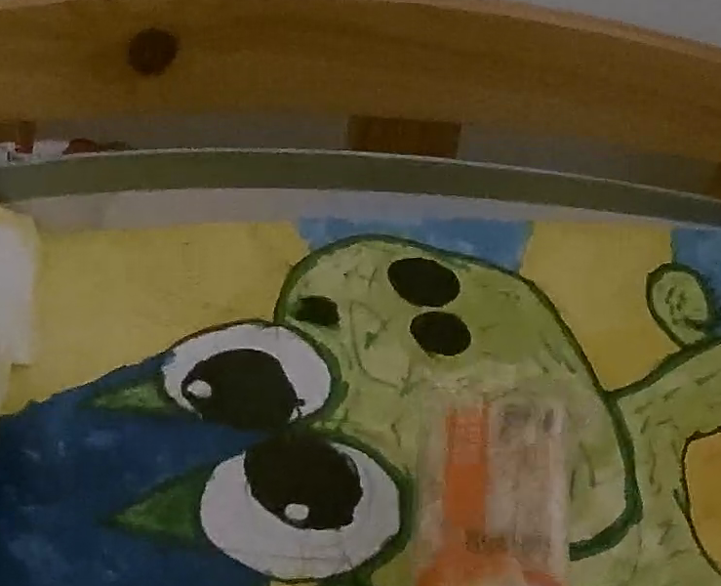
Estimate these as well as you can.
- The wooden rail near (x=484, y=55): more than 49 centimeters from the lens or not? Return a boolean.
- False
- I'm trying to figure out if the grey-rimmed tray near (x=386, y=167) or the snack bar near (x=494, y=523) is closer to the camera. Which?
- The snack bar.
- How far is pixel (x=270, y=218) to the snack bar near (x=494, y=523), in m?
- Roughly 0.149 meters.
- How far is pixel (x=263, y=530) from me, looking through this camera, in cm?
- Roughly 18.2 centimeters.
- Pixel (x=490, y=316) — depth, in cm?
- Roughly 25.0 centimeters.
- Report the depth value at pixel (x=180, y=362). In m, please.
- Roughly 0.218 meters.
